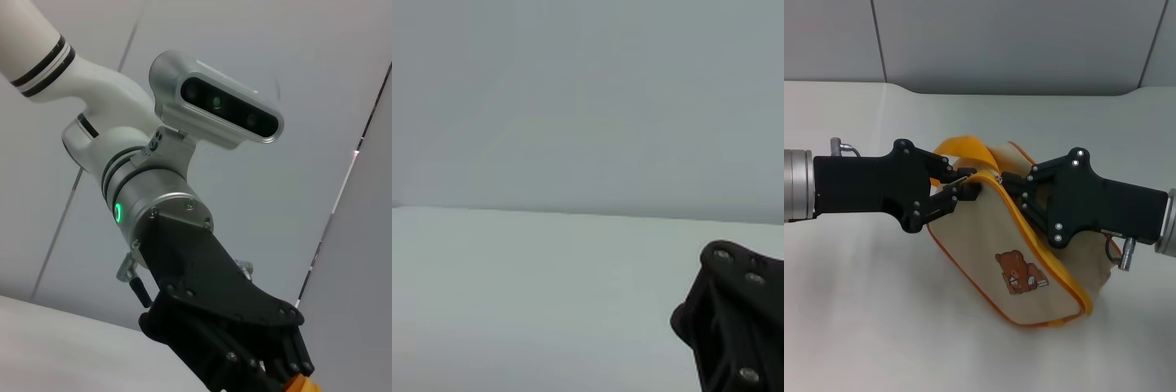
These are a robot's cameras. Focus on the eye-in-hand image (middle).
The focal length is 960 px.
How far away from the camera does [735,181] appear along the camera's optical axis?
852mm

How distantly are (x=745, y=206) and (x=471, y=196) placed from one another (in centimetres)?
24.6

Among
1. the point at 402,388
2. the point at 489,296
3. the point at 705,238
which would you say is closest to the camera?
the point at 402,388

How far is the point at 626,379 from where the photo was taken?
1.945 feet

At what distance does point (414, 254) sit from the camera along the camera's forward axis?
0.79 m

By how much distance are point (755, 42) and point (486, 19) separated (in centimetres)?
23.3

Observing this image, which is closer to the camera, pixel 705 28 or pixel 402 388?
pixel 402 388

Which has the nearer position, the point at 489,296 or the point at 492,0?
the point at 489,296

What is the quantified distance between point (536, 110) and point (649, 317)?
263 millimetres

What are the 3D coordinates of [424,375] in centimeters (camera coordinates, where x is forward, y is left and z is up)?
(59.7, 10.1, -11.0)

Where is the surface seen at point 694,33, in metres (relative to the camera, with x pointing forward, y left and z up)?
(0.819, -0.089, 0.137)

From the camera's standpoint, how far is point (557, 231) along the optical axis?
2.734 feet

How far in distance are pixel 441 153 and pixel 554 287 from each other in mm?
229

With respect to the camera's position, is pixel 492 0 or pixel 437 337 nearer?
pixel 437 337

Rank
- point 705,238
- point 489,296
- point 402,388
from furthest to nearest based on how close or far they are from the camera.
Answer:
point 705,238, point 489,296, point 402,388

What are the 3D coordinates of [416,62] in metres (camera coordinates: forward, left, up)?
(0.869, 0.156, 0.122)

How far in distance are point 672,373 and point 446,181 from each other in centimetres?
36.9

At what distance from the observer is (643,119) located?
2.784ft

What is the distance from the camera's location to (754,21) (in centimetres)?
80.8

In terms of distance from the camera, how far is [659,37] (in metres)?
0.82

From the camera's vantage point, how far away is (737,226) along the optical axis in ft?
2.76

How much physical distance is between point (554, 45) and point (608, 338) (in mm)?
304

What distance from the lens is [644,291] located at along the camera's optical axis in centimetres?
71.3
